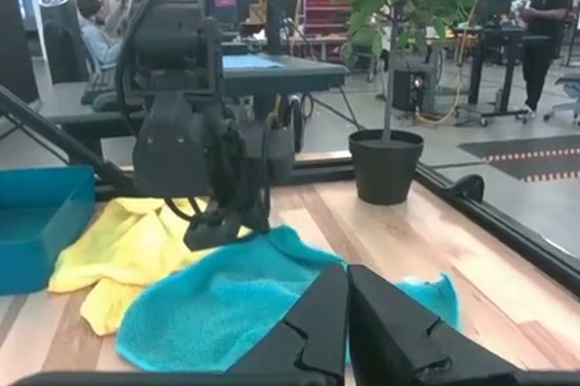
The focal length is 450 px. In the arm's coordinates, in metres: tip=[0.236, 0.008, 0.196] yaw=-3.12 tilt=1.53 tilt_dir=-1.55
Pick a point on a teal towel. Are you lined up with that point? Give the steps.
Teal towel: pixel (200, 317)
Where the gripper would land if lowered vertically: below the picture
Gap right in the picture ~ -0.102 m
Gap up in the picture ~ 0.264 m
Picture right, in the arm's axes = (cos(yaw), sin(yaw)) = (cos(-3.12), sin(-3.12)) = (-1.000, -0.022)
Picture up, in the arm's axes = (-sin(yaw), cos(yaw)) = (0.022, -1.000)
Move = gap right * picture right + gap up * picture up = -0.102 * (-1.000, -0.022) + 0.264 * (0.022, -1.000) = (0.108, -0.262) m
Target = tip + move = (0.236, 0.008) + (0.108, -0.262) = (0.344, -0.254) m
Distance to move = sqrt(0.108**2 + (-0.262)**2) = 0.283 m
Lined up (within 0.02 m)? 0.283 >= 0.02, so no
